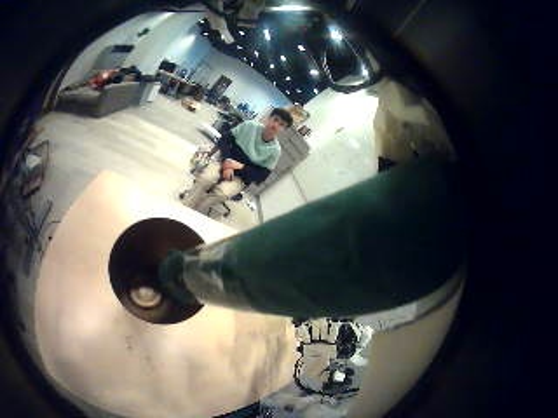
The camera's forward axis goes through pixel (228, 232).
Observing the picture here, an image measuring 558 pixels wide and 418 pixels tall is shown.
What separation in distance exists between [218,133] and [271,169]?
2.77 metres

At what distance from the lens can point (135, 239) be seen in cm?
11.3

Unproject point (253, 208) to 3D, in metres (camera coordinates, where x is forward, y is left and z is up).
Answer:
(2.299, -0.417, 0.429)

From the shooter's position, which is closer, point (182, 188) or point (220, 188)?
point (220, 188)

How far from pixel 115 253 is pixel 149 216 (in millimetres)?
344

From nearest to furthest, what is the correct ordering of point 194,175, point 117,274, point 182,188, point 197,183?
1. point 117,274
2. point 197,183
3. point 182,188
4. point 194,175

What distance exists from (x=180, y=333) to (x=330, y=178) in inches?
79.51

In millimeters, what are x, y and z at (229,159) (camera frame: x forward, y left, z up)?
(1059, 11, 643)

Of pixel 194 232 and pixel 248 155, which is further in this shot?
pixel 248 155

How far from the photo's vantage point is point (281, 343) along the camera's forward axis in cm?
46.4

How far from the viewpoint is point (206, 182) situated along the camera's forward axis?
1028mm

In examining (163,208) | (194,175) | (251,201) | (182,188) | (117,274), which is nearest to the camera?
(117,274)

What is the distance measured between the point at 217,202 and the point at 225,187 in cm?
15.6

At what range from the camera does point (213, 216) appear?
62.63 inches

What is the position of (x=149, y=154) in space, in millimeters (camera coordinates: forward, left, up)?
(1372, 1067, 1024)

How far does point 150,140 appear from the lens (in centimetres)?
148.3

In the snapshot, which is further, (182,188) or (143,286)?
(182,188)

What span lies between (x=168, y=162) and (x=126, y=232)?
1.86 metres

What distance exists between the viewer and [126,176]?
1064mm

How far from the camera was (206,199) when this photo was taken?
1.10 m

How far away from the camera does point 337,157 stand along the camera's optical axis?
1.31m

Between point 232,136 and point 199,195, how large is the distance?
64.1 cm

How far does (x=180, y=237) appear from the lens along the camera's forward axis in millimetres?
154
